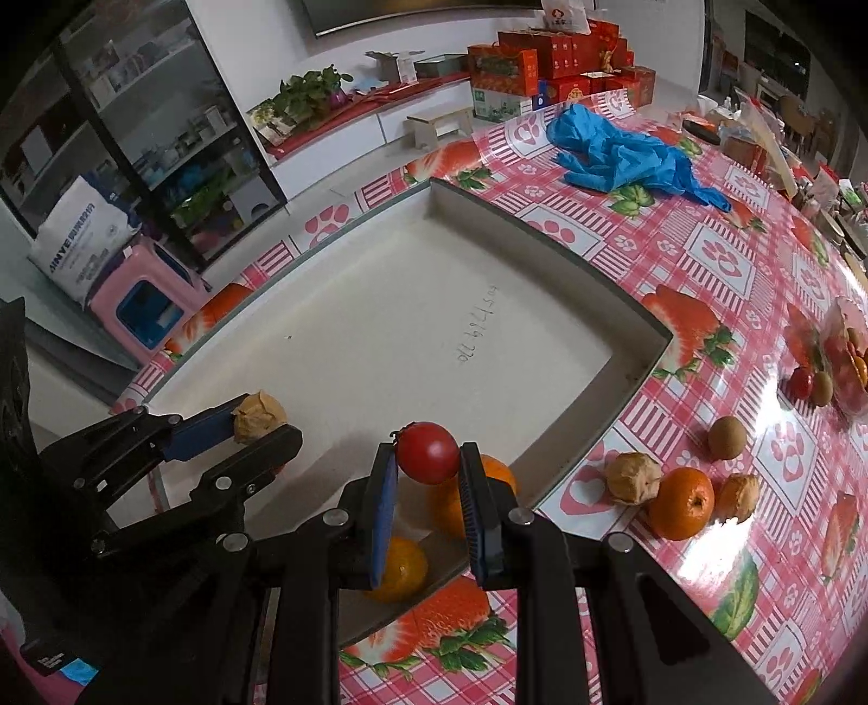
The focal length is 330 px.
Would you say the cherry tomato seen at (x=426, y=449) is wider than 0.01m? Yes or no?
Yes.
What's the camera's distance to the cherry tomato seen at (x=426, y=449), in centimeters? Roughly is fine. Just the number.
11
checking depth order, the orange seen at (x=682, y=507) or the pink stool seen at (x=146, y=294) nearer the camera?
orange
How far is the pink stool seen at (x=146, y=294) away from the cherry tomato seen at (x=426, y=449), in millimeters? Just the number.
1234
